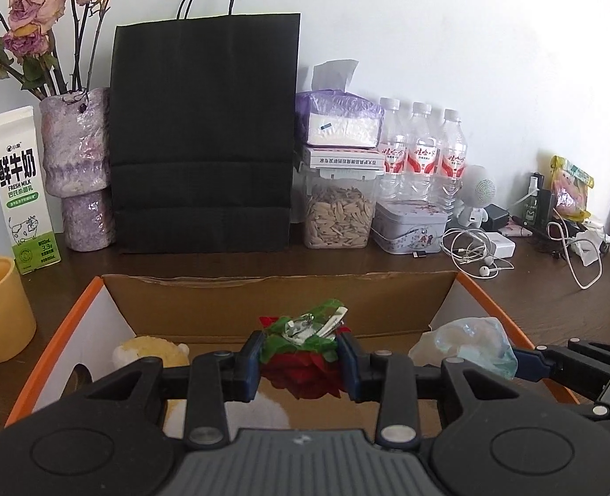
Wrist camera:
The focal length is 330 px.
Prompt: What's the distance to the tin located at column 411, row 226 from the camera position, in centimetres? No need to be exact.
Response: 47 centimetres

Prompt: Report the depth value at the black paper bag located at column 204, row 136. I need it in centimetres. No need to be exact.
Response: 39 centimetres

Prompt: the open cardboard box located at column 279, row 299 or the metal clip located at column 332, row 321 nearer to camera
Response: the metal clip

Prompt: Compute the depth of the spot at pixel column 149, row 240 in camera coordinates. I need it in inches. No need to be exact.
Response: 17 inches

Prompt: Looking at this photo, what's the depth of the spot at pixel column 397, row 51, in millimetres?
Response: 477 millimetres

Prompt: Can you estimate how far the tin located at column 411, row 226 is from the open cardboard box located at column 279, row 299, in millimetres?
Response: 272 millimetres

